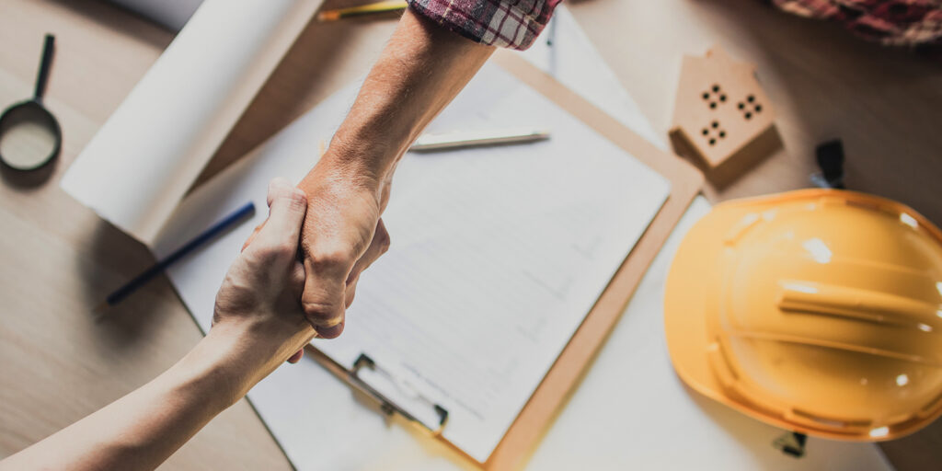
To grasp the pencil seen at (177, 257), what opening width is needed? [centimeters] 0.7
